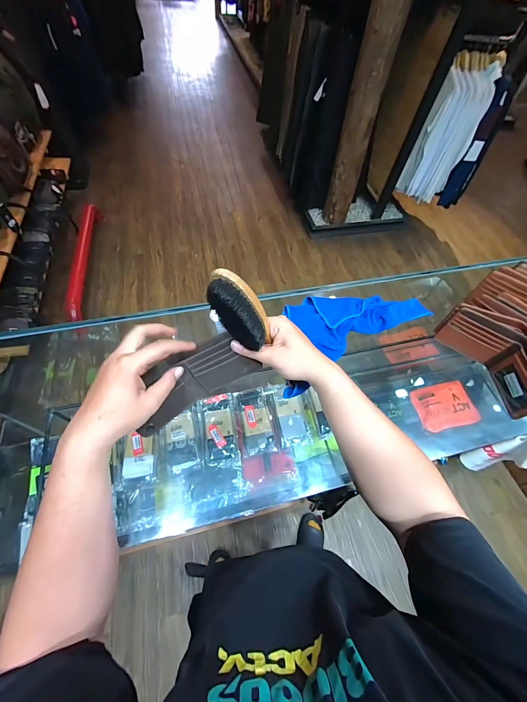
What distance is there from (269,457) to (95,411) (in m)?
0.834

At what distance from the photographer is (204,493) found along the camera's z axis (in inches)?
39.79

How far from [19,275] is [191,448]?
59.54 inches

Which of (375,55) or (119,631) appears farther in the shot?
(375,55)

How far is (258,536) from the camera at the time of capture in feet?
4.730

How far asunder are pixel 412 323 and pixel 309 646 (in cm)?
203.1

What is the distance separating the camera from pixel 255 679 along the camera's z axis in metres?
0.251

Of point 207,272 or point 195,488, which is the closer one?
point 195,488

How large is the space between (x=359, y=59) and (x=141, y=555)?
3.226m

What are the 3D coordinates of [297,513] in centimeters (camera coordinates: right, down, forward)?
(18.2, 86.1, 149.1)

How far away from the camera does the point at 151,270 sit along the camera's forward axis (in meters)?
2.389

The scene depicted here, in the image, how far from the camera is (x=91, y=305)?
7.121 feet

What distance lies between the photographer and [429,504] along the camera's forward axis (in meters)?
0.369

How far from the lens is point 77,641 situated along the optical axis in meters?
0.305

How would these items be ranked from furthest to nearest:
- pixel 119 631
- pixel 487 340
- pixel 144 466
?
pixel 119 631 > pixel 144 466 > pixel 487 340

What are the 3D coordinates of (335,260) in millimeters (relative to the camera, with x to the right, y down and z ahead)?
(651, -821, 2558)

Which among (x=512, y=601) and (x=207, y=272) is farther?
(x=207, y=272)

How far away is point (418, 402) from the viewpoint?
1.414 m

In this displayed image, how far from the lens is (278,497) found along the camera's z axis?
41.35 inches

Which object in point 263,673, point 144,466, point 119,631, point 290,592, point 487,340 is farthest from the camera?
point 119,631

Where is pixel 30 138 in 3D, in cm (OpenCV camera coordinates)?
(-162.0, -147.9, 195.4)

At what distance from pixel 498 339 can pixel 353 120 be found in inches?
91.03

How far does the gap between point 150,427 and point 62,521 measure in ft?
0.494
